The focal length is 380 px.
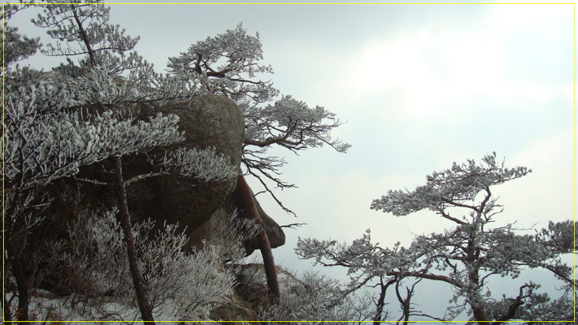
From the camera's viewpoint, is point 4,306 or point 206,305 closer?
point 4,306

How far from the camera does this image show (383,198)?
11305mm

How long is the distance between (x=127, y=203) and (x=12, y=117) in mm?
4505

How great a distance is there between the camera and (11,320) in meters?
6.36

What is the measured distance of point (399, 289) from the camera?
35.2 ft

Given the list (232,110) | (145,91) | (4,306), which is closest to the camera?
(4,306)

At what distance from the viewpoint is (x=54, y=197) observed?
8.51 metres

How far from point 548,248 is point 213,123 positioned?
8779 mm

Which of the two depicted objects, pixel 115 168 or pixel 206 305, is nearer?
pixel 115 168

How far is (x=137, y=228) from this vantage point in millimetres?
9234

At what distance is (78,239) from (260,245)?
6.82 meters

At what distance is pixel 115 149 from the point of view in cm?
626

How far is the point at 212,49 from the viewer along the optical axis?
12.9m

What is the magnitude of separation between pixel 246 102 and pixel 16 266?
33.1 ft

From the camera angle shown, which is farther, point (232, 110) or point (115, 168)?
point (232, 110)

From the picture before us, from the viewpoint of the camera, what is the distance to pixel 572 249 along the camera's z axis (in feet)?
29.9

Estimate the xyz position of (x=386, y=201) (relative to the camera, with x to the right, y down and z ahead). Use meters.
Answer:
(2.87, 1.14, 11.18)

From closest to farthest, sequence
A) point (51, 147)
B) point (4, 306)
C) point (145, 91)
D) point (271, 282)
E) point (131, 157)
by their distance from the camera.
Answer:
1. point (51, 147)
2. point (4, 306)
3. point (145, 91)
4. point (131, 157)
5. point (271, 282)

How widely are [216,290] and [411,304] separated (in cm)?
562

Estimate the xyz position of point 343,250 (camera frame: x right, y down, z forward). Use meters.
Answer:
(1.51, 2.40, 10.40)

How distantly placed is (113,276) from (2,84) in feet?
15.2

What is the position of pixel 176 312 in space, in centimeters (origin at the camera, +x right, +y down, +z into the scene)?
(-268, 358, 906)

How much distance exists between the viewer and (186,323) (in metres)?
9.21
